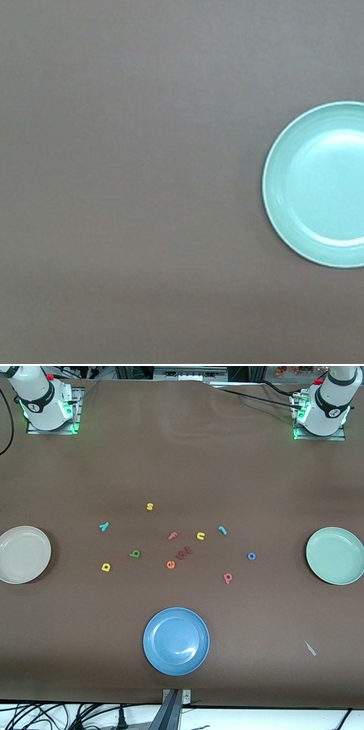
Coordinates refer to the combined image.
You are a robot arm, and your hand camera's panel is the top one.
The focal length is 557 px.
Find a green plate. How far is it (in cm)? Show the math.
Position in the image: (347, 182)
Endpoints: (346, 102), (346, 268)
Span in the image = 268 - 102 = 166 px
Actual span ~ 19.7 cm
Depth = focal length * actual span / span in the image = 557 * 19.7 / 166 = 66.1 cm
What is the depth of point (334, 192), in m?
0.676
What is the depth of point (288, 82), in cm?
67.4
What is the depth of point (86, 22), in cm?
67.7
